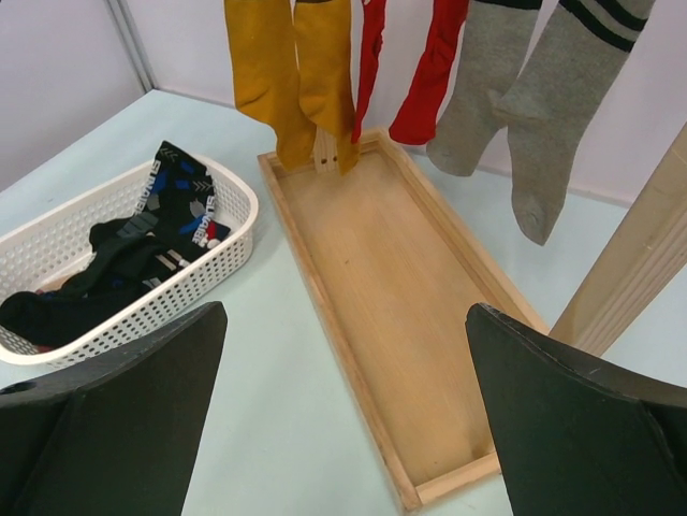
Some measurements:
**Which lies at a shorter distance from the camera: the surface at (283, 212) or the surface at (378, 418)?**
surface at (378, 418)

**Determine whether the surface at (526, 90) is positioned at a distance of less than 8.5 inches from the camera. Write 1 for yes and 0 for no.**
0

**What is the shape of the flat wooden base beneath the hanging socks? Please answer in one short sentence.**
The wooden base is rectangular.

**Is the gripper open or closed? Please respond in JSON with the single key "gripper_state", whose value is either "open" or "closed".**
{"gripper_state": "open"}

**Between the surface at (607, 274) and the surface at (267, 247), what's closest to the camera?**
surface at (607, 274)

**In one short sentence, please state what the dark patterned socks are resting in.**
The dark patterned socks are in the white perforated basket.

**From where this photo was taken, how far away is the white perforated basket located at (172, 301) (inches)? Just the number.**
20.8

